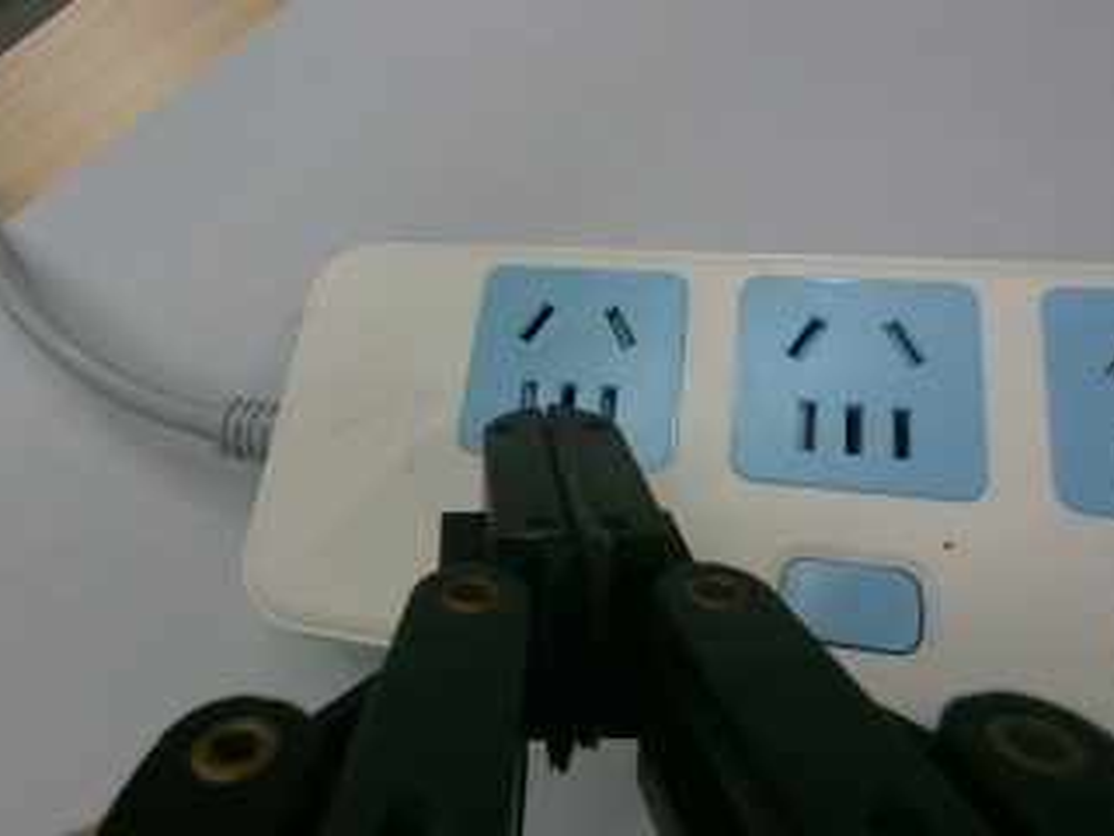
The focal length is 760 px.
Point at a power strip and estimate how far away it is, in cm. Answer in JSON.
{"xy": [920, 430], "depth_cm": 10.8}
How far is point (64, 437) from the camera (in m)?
0.18
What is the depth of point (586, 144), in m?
0.17
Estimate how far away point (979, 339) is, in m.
0.11
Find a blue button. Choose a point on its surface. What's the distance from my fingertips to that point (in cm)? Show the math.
Where the fingertips would meet: at (548, 468), depth ≈ 11.4 cm
Blue button: at (854, 600), depth ≈ 10.2 cm
Ahead = object depth - fingertip depth = 10.2 - 11.4 = -1.2 cm
Right of the fingertips ≈ 4.1 cm
Down from the fingertips ≈ 1.7 cm
Distance = √(ahead² + right² + down²) = √((-1.2)² + 4.1² + 1.7²) = 4.6 cm
